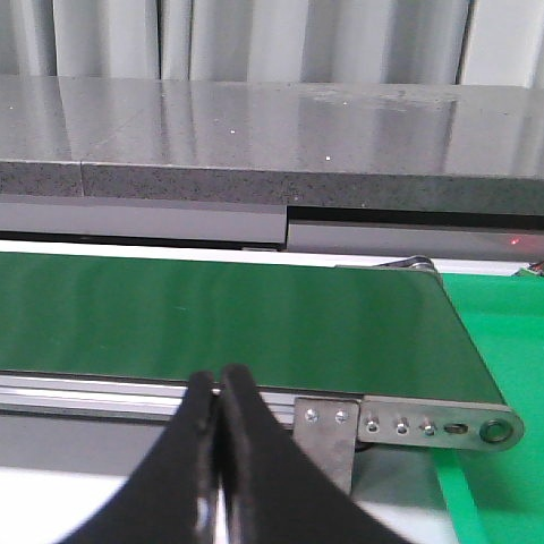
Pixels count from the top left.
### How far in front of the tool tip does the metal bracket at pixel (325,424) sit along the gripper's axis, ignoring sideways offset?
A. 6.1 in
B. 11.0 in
A

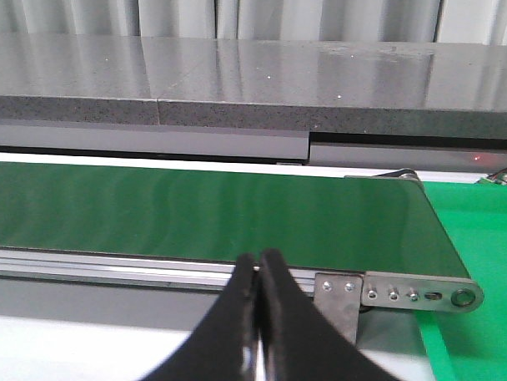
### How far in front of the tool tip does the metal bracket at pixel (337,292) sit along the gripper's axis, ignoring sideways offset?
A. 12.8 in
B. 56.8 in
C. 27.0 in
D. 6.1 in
D

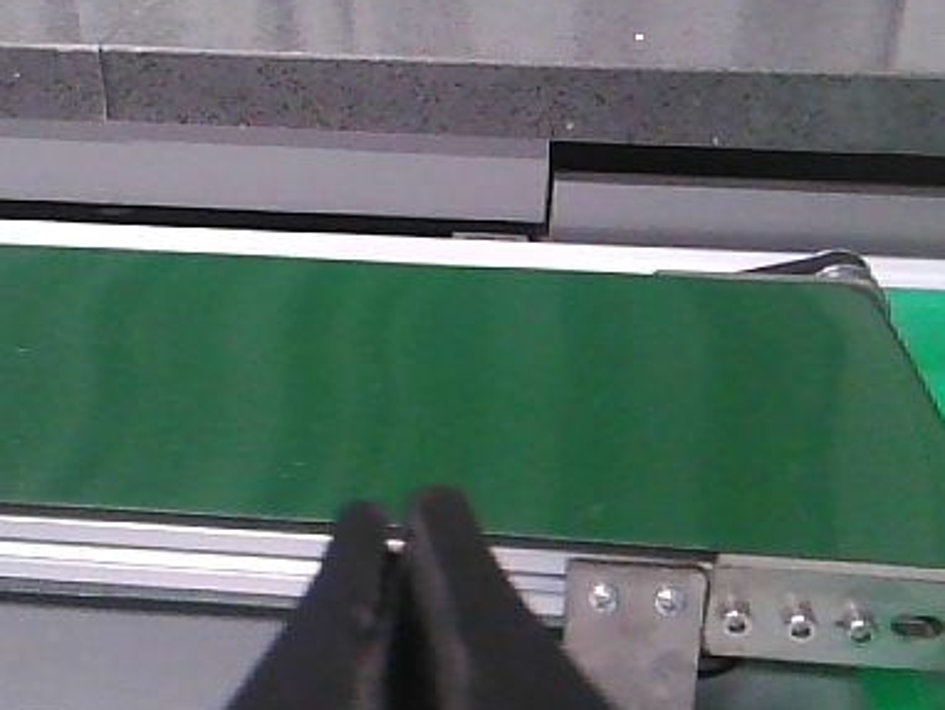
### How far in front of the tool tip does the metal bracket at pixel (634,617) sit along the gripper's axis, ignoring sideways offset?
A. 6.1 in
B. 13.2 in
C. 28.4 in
A

